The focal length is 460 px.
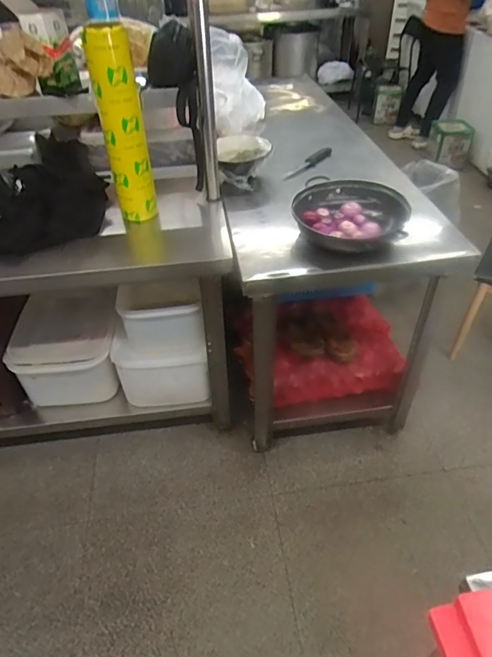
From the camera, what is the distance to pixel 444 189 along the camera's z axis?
1899 mm

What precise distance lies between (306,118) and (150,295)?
0.966 m

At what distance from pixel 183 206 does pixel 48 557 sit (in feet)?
3.905

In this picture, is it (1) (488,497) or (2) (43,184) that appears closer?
(2) (43,184)

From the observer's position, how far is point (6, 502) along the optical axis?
1525 mm

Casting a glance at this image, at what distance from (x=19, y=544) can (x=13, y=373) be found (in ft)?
1.749

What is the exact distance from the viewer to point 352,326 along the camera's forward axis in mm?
1617

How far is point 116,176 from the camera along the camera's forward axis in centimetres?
118.3

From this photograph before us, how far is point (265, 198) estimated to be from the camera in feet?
4.511

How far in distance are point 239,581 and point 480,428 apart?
3.279 feet

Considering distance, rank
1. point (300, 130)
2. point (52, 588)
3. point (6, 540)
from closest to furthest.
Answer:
point (52, 588), point (6, 540), point (300, 130)

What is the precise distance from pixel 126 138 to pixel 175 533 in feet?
3.743

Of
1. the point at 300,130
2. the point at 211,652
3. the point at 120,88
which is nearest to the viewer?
the point at 120,88

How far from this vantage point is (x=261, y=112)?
177.0 centimetres

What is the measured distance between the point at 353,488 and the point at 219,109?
1380mm

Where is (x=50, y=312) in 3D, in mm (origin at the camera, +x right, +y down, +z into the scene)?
(-676, -55, 1577)

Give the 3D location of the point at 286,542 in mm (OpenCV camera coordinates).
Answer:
(122, 643, 1368)

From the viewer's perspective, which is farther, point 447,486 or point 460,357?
point 460,357

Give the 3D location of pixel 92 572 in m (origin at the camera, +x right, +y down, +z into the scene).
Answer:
(-0.448, 0.709, 1.329)

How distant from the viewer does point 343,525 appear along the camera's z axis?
1.399 metres

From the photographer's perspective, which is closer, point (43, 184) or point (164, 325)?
point (43, 184)

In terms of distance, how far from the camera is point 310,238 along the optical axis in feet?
3.698

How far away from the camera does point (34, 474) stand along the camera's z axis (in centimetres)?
156.8
